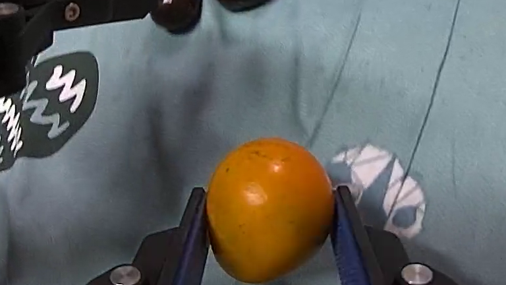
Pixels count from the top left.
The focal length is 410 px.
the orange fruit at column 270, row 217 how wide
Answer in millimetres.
37 mm wide.

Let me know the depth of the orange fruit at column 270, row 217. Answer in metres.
I'd say 0.101 m.

